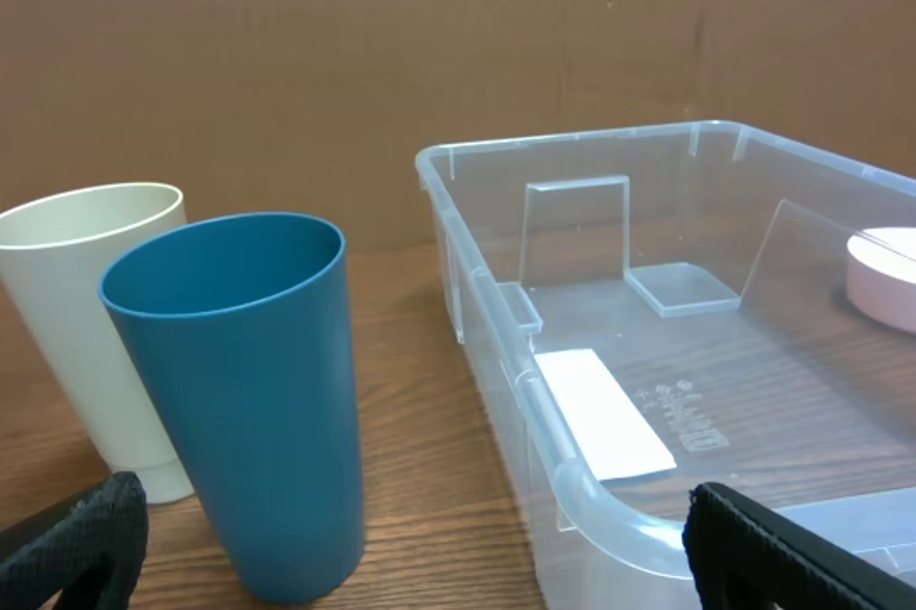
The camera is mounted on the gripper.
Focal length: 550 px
Input: An instruction says 'move ___ from the white label near (625, 449) to reach the dark cup near (217, 268)' in the camera's view. Which word would make it wrong, right or left?
Output: Right.
Input: Would pulling the white label near (625, 449) toward the dark cup near (217, 268) mean dragging it to the right in the image?
Output: No.
Input: To find the container near (684, 365) in a copy of this photo rotated 180 degrees, should you look on the left or right?
Output: Left.
